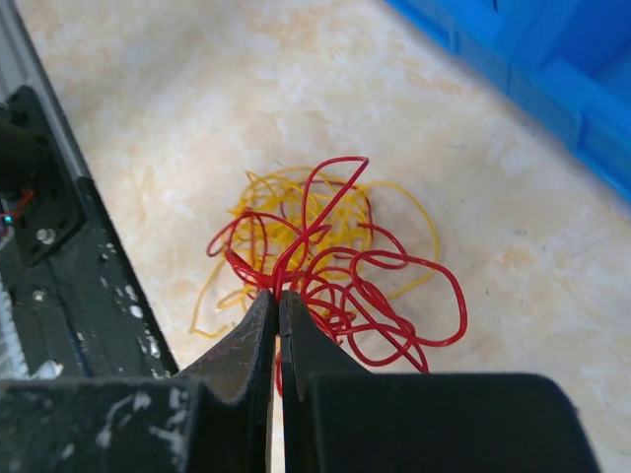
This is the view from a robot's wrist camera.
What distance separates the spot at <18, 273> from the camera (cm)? Roughly 35.6 cm
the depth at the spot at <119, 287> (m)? Roughly 0.320 m
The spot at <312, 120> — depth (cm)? Roughly 29.8 cm
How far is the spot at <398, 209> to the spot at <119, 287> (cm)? Roughly 21.6 cm
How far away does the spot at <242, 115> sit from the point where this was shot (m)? Roughly 0.321 m
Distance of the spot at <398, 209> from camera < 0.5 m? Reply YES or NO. YES
